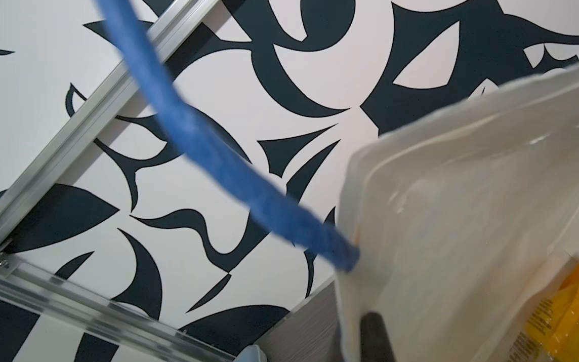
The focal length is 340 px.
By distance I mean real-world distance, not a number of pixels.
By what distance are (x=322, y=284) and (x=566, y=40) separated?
0.52m

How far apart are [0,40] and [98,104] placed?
99 millimetres

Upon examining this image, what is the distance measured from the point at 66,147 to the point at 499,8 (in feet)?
1.80

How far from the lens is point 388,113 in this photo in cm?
45.7

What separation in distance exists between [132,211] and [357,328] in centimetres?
46.2

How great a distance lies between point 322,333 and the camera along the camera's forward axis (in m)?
0.53

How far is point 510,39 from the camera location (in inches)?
16.02

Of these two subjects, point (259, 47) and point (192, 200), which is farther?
point (192, 200)

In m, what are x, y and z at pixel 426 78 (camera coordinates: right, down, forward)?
(0.192, -0.133, 0.433)

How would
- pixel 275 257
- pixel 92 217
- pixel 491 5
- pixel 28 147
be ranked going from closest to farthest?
1. pixel 491 5
2. pixel 28 147
3. pixel 92 217
4. pixel 275 257

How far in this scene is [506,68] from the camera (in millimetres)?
426

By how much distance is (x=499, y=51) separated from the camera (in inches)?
16.35

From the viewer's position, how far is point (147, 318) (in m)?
0.59

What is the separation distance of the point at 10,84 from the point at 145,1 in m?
0.16

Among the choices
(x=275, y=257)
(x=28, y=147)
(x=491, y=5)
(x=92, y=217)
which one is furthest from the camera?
(x=275, y=257)

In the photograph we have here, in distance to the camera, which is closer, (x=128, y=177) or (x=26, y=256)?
(x=128, y=177)

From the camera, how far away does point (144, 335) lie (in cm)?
57.7

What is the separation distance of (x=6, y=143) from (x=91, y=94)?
4.16 inches

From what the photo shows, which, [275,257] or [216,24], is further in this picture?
[275,257]

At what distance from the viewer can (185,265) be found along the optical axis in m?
0.55

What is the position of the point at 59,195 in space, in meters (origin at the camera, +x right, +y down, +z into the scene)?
(-0.270, 0.012, 0.477)

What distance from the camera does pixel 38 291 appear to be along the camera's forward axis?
1.705 feet

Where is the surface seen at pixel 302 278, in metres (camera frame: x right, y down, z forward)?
(0.030, 0.150, 0.591)
